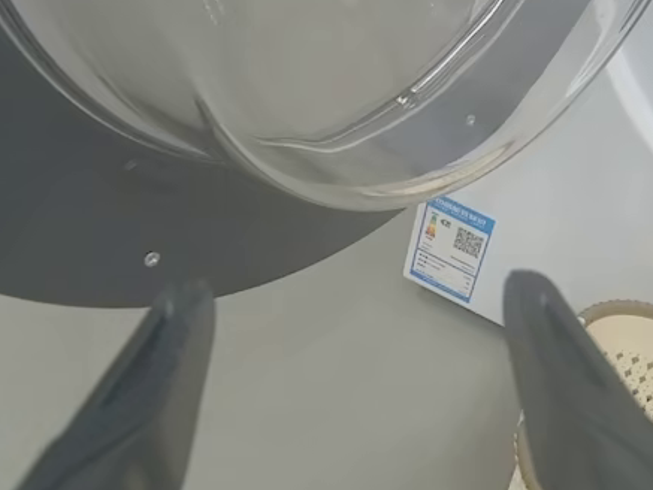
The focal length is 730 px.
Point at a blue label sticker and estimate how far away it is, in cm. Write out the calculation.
Pixel: (452, 247)
Endpoints: (412, 239), (483, 259)
Size in pixels = sqrt((483 - 412)^2 + (259 - 239)^2) = 74 px
Real size ≈ 6.8 cm
Depth = focal length * real size / size in pixels = 730 * 6.8 / 74 = 67.1 cm
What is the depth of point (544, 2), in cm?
36.2
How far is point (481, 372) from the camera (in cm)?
65.5
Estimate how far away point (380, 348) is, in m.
0.659
